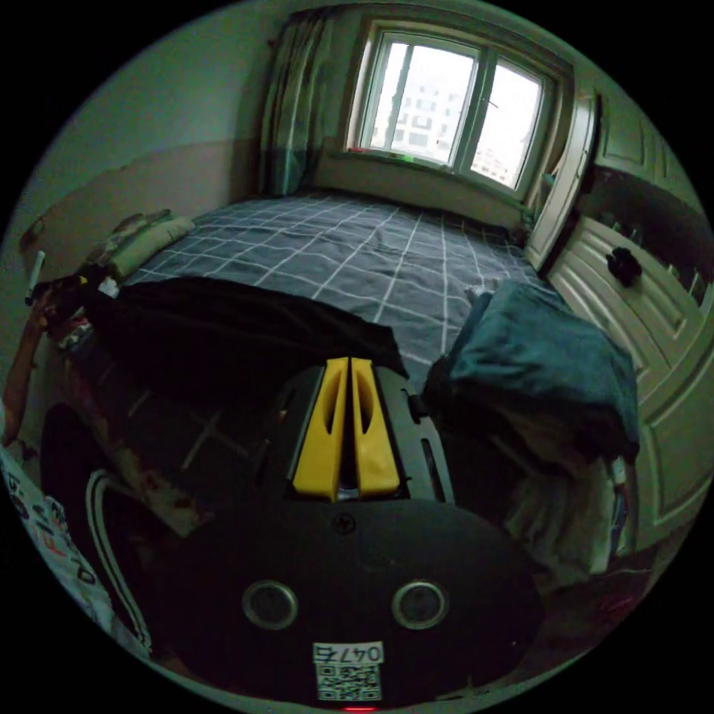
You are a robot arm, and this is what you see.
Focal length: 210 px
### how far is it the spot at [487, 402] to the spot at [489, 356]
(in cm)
6.1 cm

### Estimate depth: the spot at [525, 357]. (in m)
0.232 m

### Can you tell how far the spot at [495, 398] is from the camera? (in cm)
23.4 cm

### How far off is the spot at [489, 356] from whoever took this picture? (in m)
0.246 m

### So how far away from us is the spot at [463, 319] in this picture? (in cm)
63.1 cm

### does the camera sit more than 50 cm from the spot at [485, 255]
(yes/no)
yes

